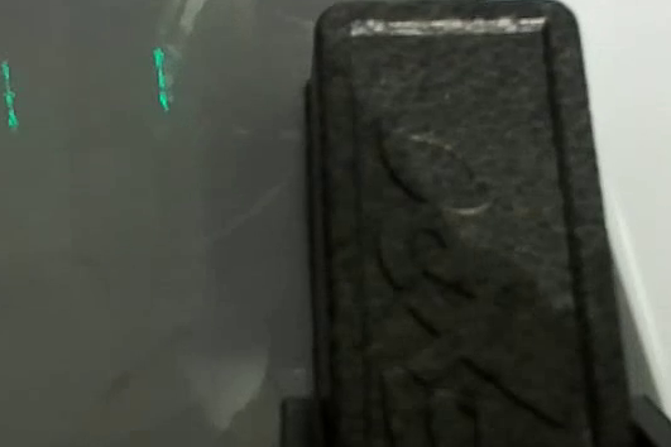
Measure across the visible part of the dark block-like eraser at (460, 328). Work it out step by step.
Physical size ≈ 5.0 cm
Opposite edges: (319, 346), (616, 310)
Size in pixels = √((616 − 319)² + (346 − 310)²) = 299 px
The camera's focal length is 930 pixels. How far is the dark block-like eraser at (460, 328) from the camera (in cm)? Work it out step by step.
Distance from the camera = focal length × physical size / size in pixels = 930 × 5.0 / 299 = 15.6 cm
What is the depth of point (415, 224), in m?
0.155
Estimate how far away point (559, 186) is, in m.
0.159
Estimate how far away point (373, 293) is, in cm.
15.2
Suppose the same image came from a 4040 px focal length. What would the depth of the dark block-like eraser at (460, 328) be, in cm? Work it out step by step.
Distance from the camera = focal length × physical size / size in pixels = 4040 × 5.0 / 299 = 67.6 cm
